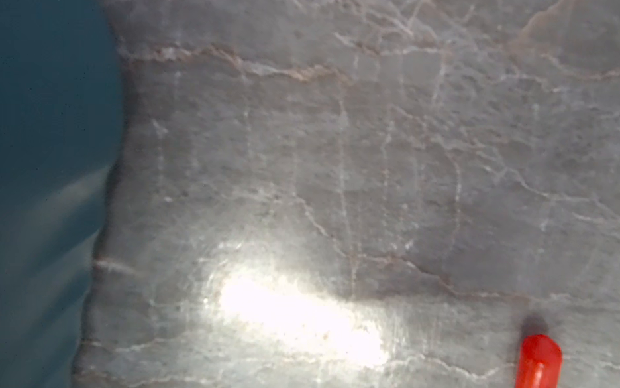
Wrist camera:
Q: Let me know the depth of the spot at pixel x=195, y=314. In centimeters, please. Round it.
A: approximately 13 cm
Q: Depth to the spot at pixel x=227, y=264, please. In centimeters, please. Round it.
A: approximately 12 cm
Q: What distance is the spot at pixel x=255, y=159 from the camera at in centimeters? Round it.
A: approximately 11 cm
Q: What distance separates the spot at pixel x=244, y=86 from the camera in centimeters? Round it.
A: approximately 11 cm
